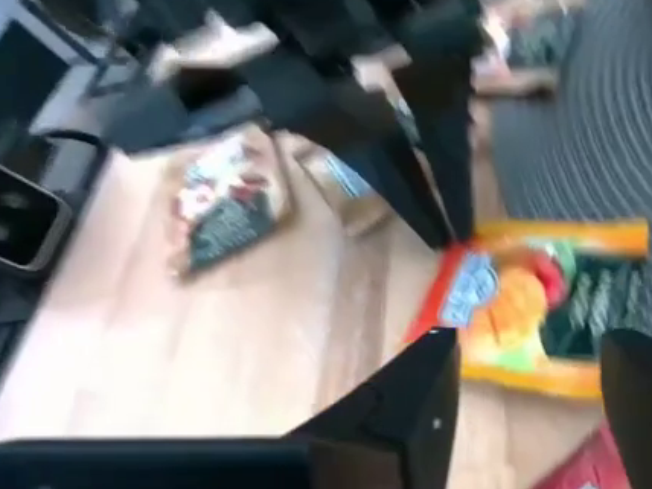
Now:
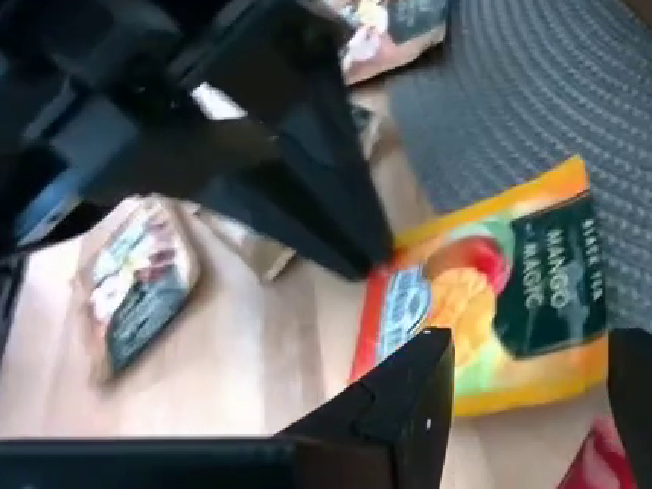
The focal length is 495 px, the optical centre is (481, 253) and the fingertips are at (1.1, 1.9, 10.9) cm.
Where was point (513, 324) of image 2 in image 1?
[554, 330]
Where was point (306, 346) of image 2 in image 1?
[374, 299]
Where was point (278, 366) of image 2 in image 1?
[345, 309]
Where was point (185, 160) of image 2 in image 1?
[341, 118]
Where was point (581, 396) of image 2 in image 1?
[593, 405]
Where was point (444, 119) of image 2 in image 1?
[535, 147]
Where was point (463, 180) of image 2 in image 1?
[538, 200]
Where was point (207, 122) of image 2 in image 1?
[364, 94]
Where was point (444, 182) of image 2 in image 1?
[521, 195]
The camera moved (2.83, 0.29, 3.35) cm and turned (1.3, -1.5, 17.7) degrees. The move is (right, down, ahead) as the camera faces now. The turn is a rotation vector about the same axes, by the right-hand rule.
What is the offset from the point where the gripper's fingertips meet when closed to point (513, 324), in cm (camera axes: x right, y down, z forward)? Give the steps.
In image 1: (554, 330)
Lens distortion: small
With the camera's turn undone = (554, 330) rotated by (-1.3, 1.5, -17.7) degrees = (589, 314)
Disparity in x = 589 - 513 = 76 px
Pixels from centre = 589 - 481 = 108 px
Depth = (focal length * move right - pixels from centre * move ahead) / disparity = (495 * 2.83 - 108 * 3.35) / 76 = (1400.85 - 361.8) / 76 = 1039.05 / 76 = 13.7 cm
Right of the camera = (x - centre x) * depth / focal length = (513 - 481) * 13.7 / 495 = 0.9 cm
Down from the camera = (y - centre y) * depth / focal length = (324 - 253) * 13.7 / 495 = 2.0 cm
From the fingertips = (right, down, depth) - fingertips = (0.9, 2.0, 13.7) - (1.1, 1.9, 10.9) = (-0.2, 0.1, 2.8) cm
If I closed now, would that point be between the fingertips? no
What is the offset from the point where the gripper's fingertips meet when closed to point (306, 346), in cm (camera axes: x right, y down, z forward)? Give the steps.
In image 1: (374, 299)
Lens distortion: small
With the camera's turn undone = (374, 299) rotated by (-1.3, 1.5, -17.7) degrees = (408, 338)
Disparity in x = 408 - 306 = 102 px
Pixels from centre = 408 - 481 = -73 px
Depth = (focal length * move right - pixels from centre * move ahead) / disparity = (495 * 2.83 - (-73) * 3.35) / 102 = (1400.85 - (-244.55)) / 102 = 1645.4 / 102 = 16.1 cm
Right of the camera = (x - centre x) * depth / focal length = (306 - 481) * 16.1 / 495 = -5.7 cm
Down from the camera = (y - centre y) * depth / focal length = (346 - 253) * 16.1 / 495 = 3.0 cm
From the fingertips = (right, down, depth) - fingertips = (-5.7, 3.0, 16.1) - (1.1, 1.9, 10.9) = (-6.8, 1.1, 5.2) cm
If I closed now, would that point be between the fingertips? no
